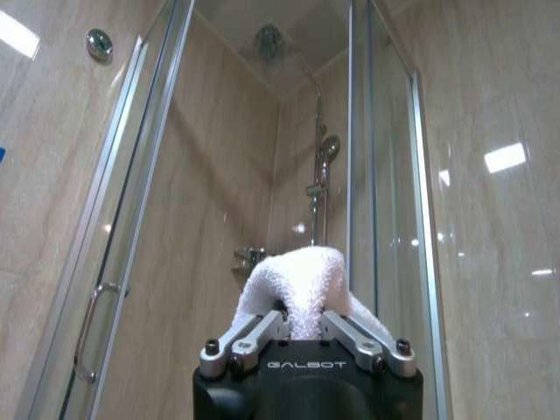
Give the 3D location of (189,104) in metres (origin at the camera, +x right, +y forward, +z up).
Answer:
(-0.474, 1.439, 0.415)

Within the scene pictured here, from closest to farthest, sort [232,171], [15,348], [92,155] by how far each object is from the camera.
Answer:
1. [15,348]
2. [92,155]
3. [232,171]

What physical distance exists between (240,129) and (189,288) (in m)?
0.744

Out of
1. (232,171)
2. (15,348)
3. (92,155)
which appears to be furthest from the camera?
(232,171)

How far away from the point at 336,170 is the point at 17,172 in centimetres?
123.6

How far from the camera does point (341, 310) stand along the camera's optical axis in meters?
0.208

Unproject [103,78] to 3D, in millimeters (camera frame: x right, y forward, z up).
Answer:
(-740, 1169, 420)

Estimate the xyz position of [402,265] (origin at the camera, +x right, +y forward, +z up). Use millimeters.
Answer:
(402, 958, -129)

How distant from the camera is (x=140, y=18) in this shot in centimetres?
133.3

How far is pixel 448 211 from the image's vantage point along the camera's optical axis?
1000 millimetres

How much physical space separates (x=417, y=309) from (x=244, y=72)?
1391 millimetres

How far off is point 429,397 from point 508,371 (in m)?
0.214

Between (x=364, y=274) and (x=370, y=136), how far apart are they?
306 millimetres

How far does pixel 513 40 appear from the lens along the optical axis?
1002 mm

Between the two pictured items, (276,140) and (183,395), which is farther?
(276,140)

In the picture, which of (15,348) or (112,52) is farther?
(112,52)

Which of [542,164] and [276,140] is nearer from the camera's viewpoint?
[542,164]

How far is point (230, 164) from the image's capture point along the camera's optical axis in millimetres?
1565

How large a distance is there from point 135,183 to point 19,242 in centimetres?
48.2

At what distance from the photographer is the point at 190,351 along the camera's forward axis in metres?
1.227

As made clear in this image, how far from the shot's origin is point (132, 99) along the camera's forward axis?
119.6 centimetres

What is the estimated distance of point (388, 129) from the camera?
0.989m

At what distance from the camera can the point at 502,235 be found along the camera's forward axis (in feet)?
2.854
